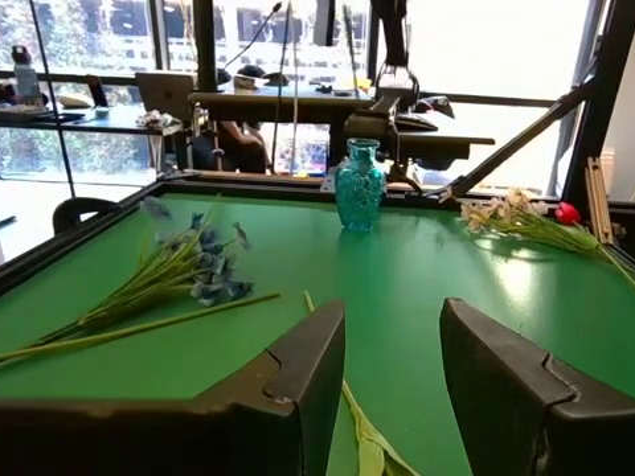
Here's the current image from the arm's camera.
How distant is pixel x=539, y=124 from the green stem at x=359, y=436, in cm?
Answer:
61.2 centimeters.
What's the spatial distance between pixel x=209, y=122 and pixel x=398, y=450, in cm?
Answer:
110.4 centimeters.
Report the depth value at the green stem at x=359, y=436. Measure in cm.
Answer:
28.2 centimeters.
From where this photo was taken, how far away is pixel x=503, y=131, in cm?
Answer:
338.1 centimeters.
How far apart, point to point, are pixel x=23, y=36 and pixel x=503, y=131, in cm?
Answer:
364.9 centimeters.
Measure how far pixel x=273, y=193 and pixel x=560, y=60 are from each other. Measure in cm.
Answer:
323.6 centimeters.
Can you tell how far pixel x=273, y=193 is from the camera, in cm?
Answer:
78.8 centimeters.
